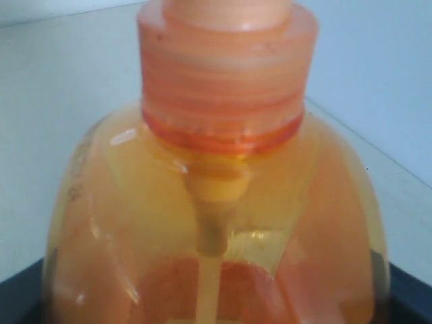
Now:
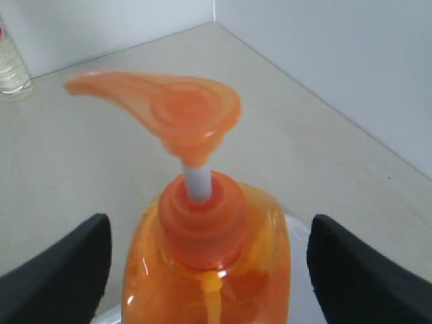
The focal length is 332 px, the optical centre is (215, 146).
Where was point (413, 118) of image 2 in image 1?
[391, 105]
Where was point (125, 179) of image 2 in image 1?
[54, 168]
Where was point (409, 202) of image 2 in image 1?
[389, 196]
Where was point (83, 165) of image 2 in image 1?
out of view
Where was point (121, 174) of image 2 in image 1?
[47, 162]
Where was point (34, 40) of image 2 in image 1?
out of view
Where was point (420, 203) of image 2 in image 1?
[400, 197]
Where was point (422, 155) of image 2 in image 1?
[399, 147]
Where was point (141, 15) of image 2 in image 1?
out of view
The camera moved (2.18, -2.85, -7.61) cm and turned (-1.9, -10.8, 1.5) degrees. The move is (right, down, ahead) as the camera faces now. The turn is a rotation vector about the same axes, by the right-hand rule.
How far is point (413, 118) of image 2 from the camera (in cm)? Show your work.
Match in image 1: (391, 105)
Lens distortion: small
Corrected for the turn = (391, 105) rotated by (1.9, 10.8, -1.5) degrees = (481, 81)
Parallax in x = 481 − 413 = 68 px
Pixels from centre = 481 − 215 = 266 px
Depth = (focal length × move right − pixels from centre × move ahead) / parallax = (332 × 2.18 − 266 × (-7.61)) / 68 = (723.76 − (-2024.26)) / 68 = 2748.02 / 68 = 40.4 cm
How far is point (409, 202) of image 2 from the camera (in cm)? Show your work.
Match in image 1: (389, 196)
Lens distortion: small
Corrected for the turn = (389, 196) rotated by (1.9, 10.8, -1.5) degrees = (479, 185)
Parallax in x = 479 − 409 = 70 px
Pixels from centre = 479 − 215 = 264 px
Depth = (focal length × move right − pixels from centre × move ahead) / parallax = (332 × 2.18 − 264 × (-7.61)) / 70 = (723.76 − (-2009.04)) / 70 = 2732.8 / 70 = 39.0 cm
